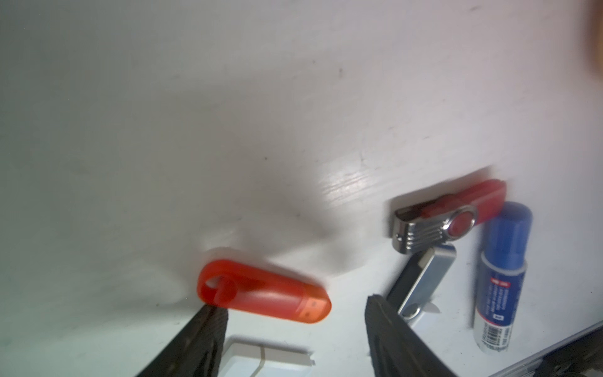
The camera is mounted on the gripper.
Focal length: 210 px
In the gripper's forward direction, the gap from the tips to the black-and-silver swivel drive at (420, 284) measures 13 mm.
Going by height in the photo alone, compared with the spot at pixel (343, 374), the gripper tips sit higher.
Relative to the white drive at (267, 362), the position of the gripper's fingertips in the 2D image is higher.
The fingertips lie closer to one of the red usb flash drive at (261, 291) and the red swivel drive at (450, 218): the red usb flash drive.
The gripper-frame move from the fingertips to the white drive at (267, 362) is 18 mm to the left, 43 mm down and 1 mm back.
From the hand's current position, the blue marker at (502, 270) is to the right.
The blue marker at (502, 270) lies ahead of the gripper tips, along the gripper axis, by 21 mm.
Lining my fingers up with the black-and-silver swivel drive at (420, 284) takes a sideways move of 62 mm to the right.
